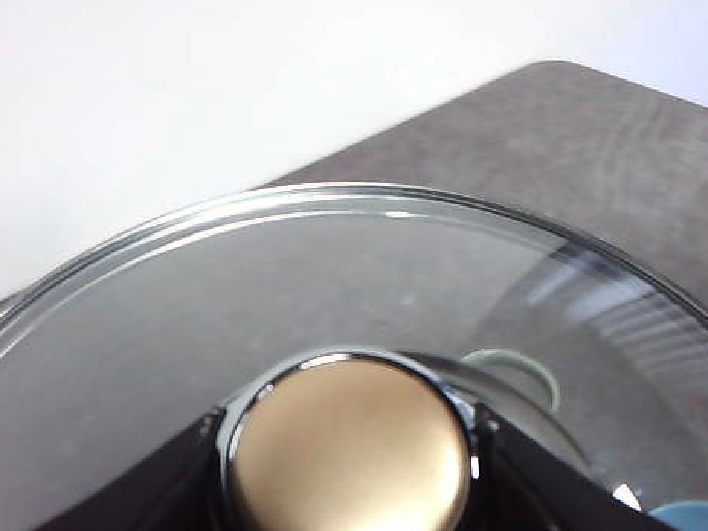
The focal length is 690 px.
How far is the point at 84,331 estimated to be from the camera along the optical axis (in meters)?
0.19

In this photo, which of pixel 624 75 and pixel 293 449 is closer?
pixel 293 449

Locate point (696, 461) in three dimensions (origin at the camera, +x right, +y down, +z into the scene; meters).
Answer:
(0.109, 0.062, 0.220)

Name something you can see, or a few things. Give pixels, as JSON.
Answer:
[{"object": "glass lid", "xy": [308, 289]}]

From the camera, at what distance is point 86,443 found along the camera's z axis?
186 mm

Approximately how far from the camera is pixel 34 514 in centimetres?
17.1

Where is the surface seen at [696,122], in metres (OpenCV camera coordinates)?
(0.432, -0.180, 0.889)

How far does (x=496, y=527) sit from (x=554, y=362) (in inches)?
5.00

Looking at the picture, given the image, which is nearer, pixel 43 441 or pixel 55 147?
pixel 43 441

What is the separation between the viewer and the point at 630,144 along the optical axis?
863mm

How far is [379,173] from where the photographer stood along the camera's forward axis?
2.796 feet

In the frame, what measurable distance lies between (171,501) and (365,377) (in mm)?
35

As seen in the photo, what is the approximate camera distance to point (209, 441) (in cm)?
11.2

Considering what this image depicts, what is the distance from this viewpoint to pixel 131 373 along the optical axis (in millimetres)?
197

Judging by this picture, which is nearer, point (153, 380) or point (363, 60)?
point (153, 380)

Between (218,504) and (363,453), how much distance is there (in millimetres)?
23

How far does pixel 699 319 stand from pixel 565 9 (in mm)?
969

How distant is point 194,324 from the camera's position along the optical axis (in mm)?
205
